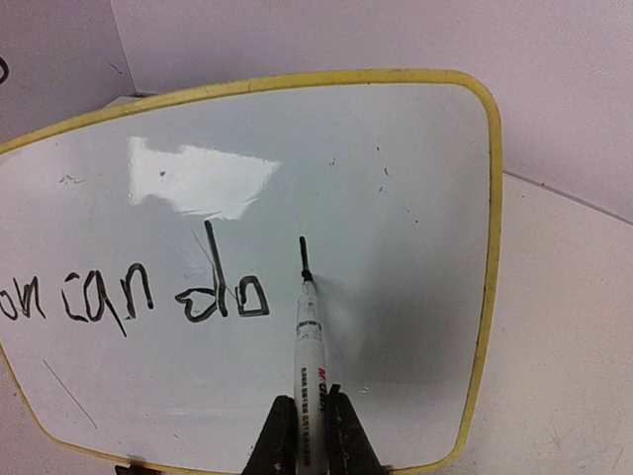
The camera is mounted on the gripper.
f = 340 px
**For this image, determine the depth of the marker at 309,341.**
It's 4.1 inches away.

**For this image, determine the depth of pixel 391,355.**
It's 5.4 inches away.

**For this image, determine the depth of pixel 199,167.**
It's 4.8 inches away.

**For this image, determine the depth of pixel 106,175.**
It's 4.9 inches away.

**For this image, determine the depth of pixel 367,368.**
It's 5.5 inches away.

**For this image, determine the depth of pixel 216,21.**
It's 19.0 inches away.

